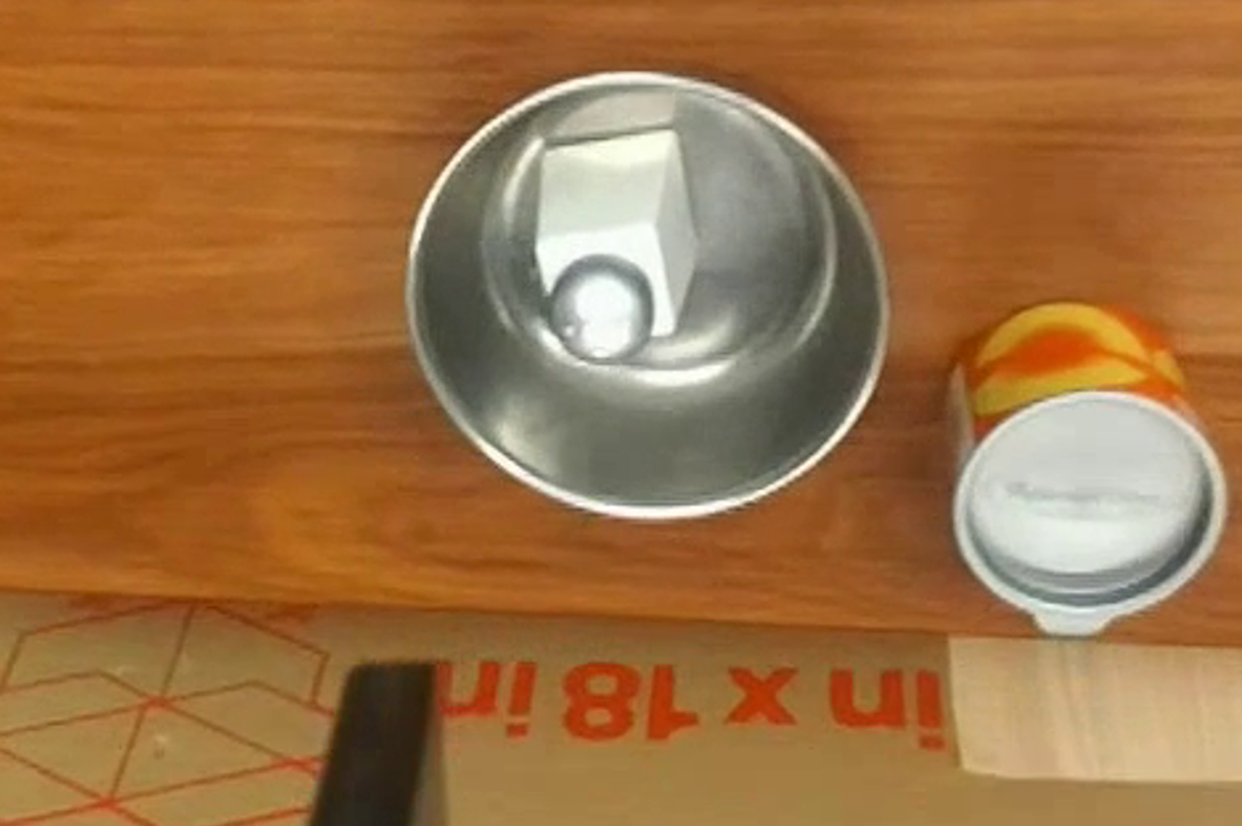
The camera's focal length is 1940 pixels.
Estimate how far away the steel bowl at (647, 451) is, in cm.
49.8
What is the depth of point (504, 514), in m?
0.570
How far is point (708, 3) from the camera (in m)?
0.486
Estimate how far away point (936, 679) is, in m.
0.591
